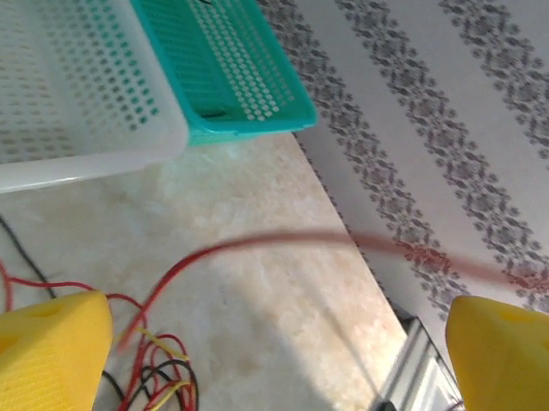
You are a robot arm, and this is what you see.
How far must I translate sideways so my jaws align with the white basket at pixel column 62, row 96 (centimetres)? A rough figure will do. left: 21
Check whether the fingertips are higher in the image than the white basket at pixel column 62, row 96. no
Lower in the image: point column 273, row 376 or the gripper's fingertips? point column 273, row 376
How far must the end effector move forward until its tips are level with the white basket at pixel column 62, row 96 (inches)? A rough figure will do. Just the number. 12
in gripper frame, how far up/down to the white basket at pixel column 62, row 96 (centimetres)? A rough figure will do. down: 4
